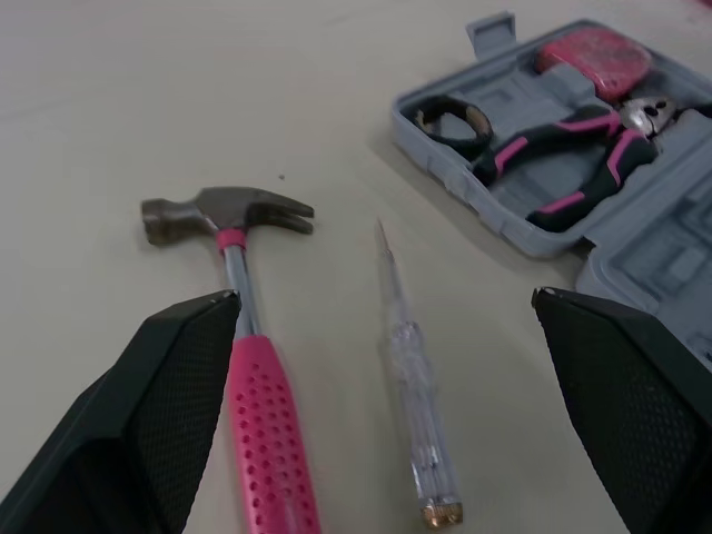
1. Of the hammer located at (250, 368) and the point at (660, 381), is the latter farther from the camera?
No
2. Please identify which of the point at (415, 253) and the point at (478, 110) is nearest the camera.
The point at (415, 253)
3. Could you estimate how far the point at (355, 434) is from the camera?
15.5 centimeters
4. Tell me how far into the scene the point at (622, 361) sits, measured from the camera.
7.0 centimeters
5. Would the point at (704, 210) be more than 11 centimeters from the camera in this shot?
Yes
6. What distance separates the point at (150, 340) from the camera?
6.9 centimeters
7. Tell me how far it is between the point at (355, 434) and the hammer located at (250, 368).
4.4 centimeters
